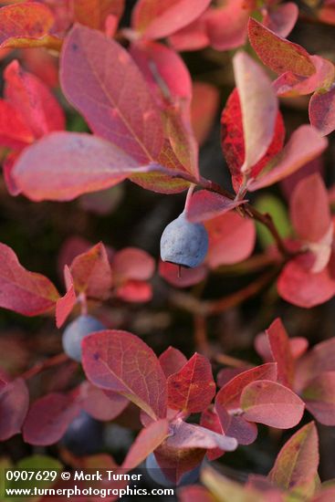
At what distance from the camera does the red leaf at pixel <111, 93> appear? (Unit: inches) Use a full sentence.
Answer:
The depth of the red leaf at pixel <111, 93> is 5.7 in.
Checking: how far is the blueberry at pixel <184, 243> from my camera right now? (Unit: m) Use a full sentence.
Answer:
From the lens, the blueberry at pixel <184, 243> is about 0.159 m away.
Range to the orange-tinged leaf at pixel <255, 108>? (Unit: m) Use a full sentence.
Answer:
The orange-tinged leaf at pixel <255, 108> sits 0.137 m from the camera.
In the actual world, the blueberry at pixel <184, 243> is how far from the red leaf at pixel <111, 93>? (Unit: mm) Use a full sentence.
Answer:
As the crow flies, the blueberry at pixel <184, 243> to the red leaf at pixel <111, 93> is 30 mm.
